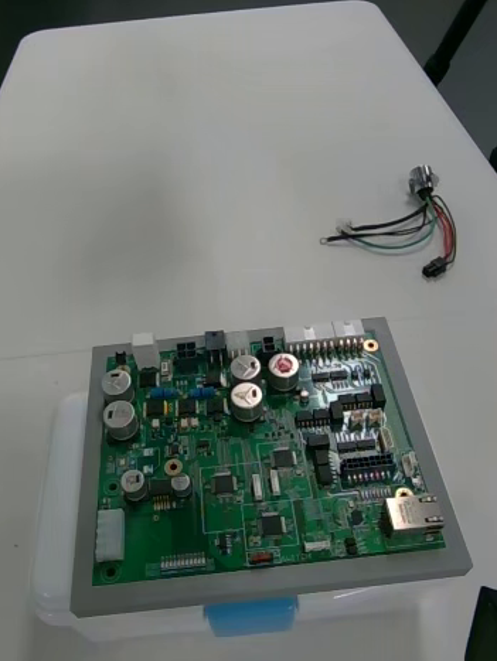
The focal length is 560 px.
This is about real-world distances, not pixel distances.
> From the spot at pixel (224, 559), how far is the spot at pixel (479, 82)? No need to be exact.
That's roughly 275 cm.
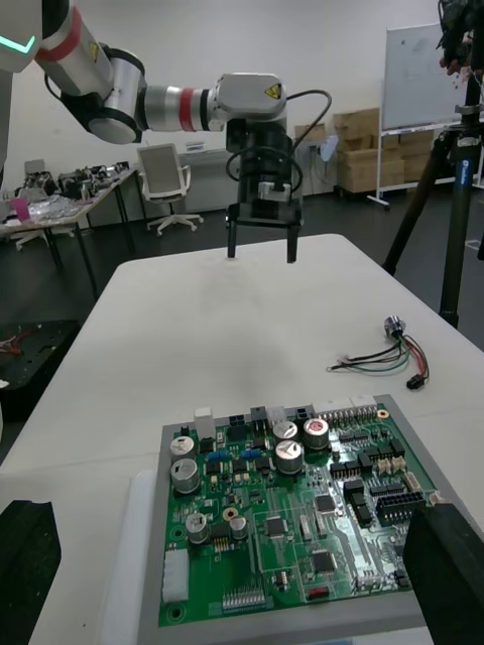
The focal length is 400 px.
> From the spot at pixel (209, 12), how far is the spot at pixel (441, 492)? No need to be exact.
That's roughly 561 cm.
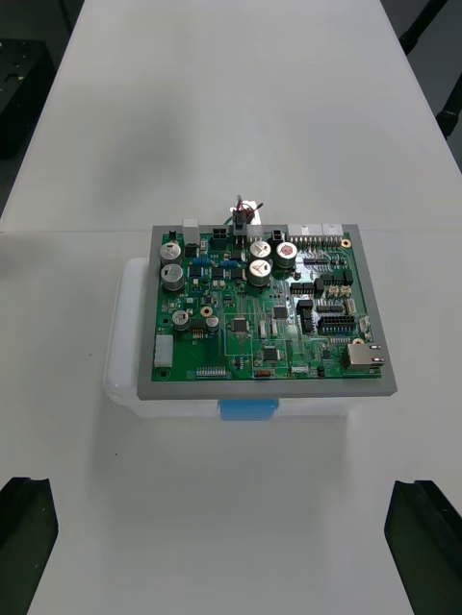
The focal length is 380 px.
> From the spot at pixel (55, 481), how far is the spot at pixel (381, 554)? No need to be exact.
That's roughly 32 cm.
